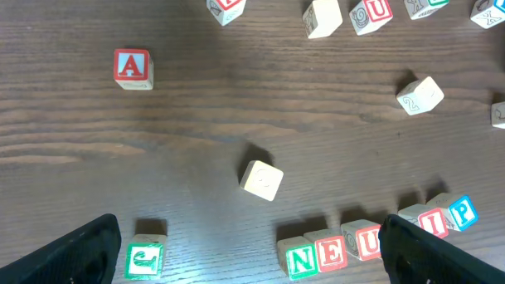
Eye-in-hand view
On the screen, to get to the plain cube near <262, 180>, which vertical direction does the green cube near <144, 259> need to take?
Up.
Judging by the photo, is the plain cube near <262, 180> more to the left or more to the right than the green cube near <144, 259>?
Right.
